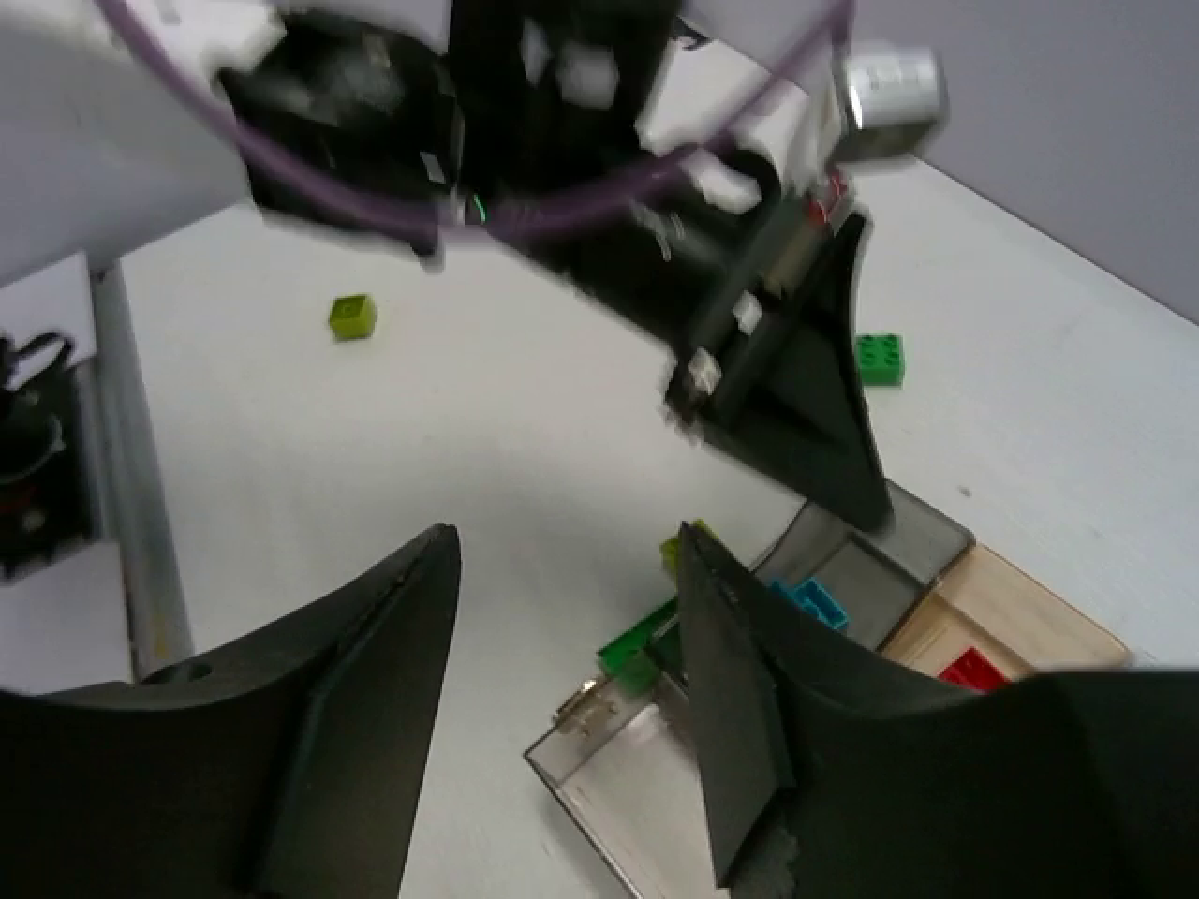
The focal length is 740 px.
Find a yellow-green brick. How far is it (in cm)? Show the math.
Pixel: (351, 315)
Opposite edges: (328, 318), (375, 318)
Apparent size = 375 - 328 = 47 px
Actual size ≈ 3.9 cm
Depth = focal length · actual size / apparent size = 740 · 3.9 / 47 = 61.4 cm
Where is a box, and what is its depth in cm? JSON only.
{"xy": [637, 768], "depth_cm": 39.7}
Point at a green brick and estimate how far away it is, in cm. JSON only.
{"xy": [877, 354], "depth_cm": 51.6}
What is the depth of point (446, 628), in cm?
13.3
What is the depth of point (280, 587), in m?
0.500
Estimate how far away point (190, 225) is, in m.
0.796
